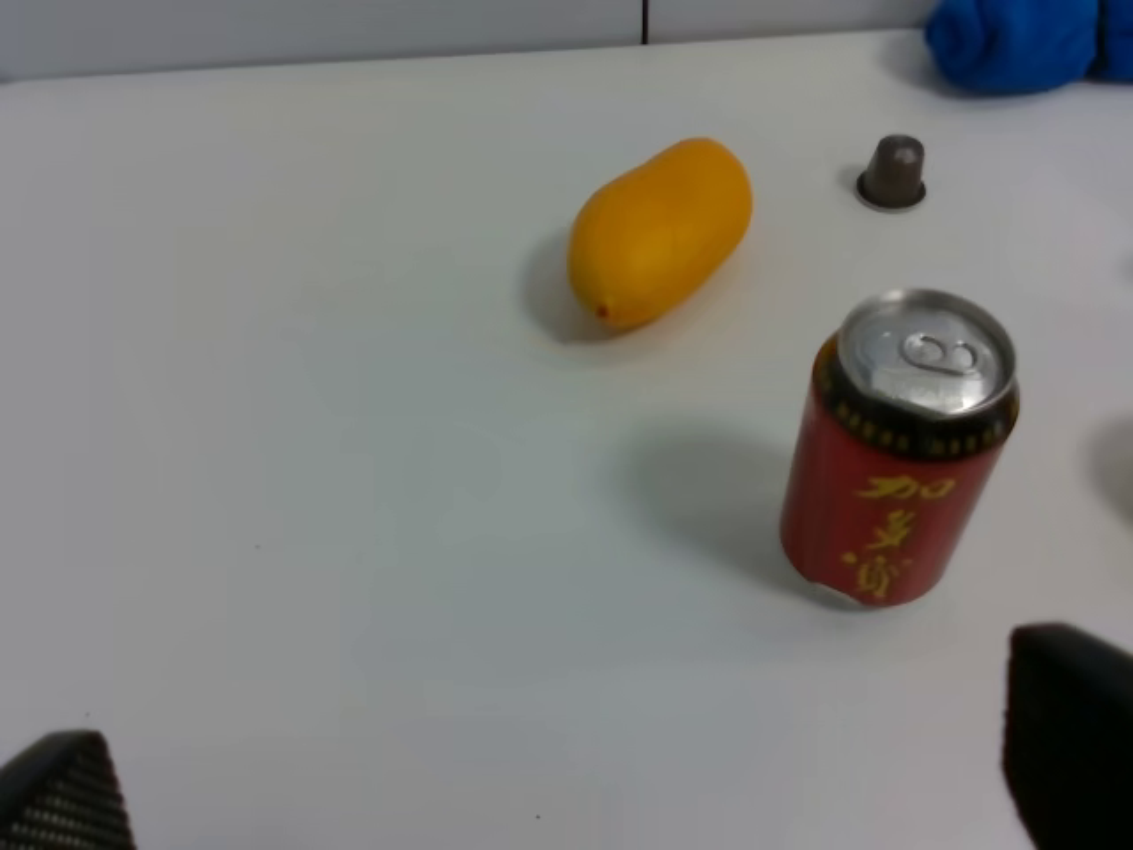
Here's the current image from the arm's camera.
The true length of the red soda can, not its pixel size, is 4.7 inches.
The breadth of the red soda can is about 2.5 inches.
